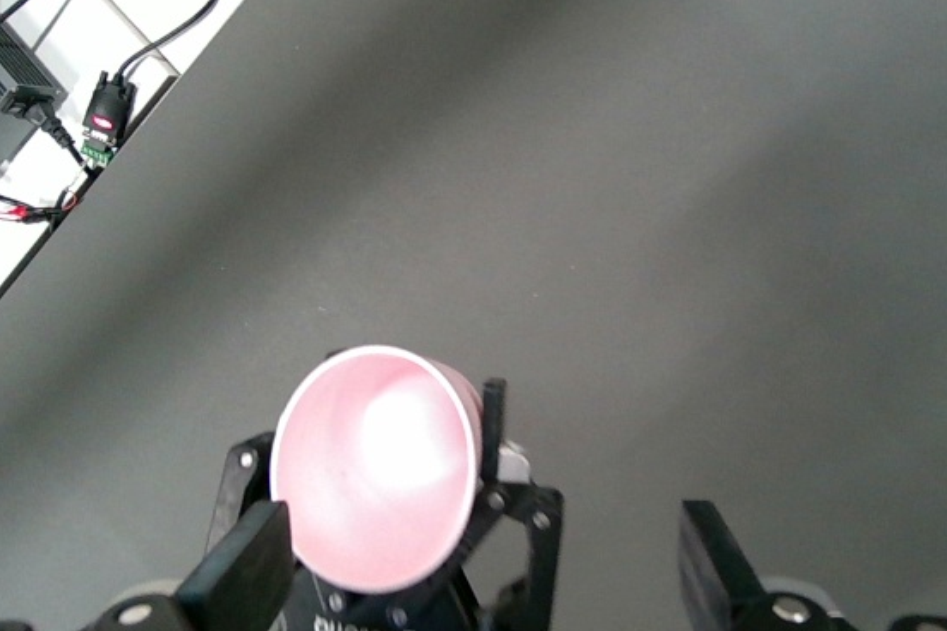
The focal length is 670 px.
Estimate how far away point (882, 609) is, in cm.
61.0
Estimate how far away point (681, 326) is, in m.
0.584
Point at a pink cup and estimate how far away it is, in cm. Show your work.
Pixel: (376, 458)
Edges: (275, 443), (474, 496)
Apparent size = √((474 - 275)² + (496 - 443)²) = 206 px
Physical size ≈ 7.5 cm
Depth = focal length · physical size / apparent size = 670 · 7.5 / 206 = 24.4 cm
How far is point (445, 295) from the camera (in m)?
0.614
